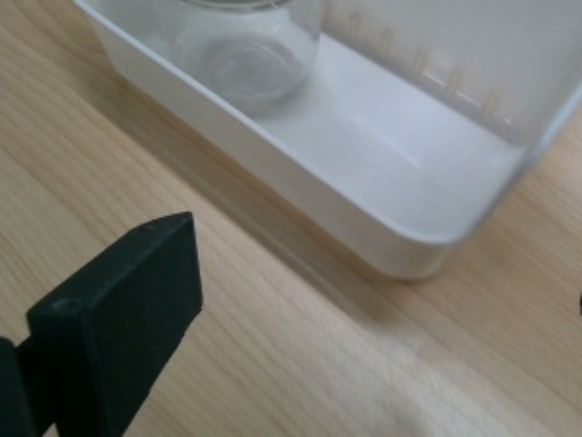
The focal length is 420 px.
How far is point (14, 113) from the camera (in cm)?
21.7
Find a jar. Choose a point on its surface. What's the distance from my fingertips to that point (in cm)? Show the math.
Where the fingertips would meet: pixel (385, 230), depth ~ 11.2 cm
Jar: pixel (239, 18), depth ~ 17.5 cm
Ahead = object depth - fingertip depth = 17.5 - 11.2 = 6.3 cm
Right of the fingertips ~ -5.6 cm
Down from the fingertips ~ -8.4 cm
Straight-line distance = sqrt(ahead**2 + right**2 + down**2) = sqrt(6.3**2 + (-5.6)**2 + (-8.4)**2) = 11.9 cm
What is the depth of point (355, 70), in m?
0.260
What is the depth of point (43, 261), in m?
0.175
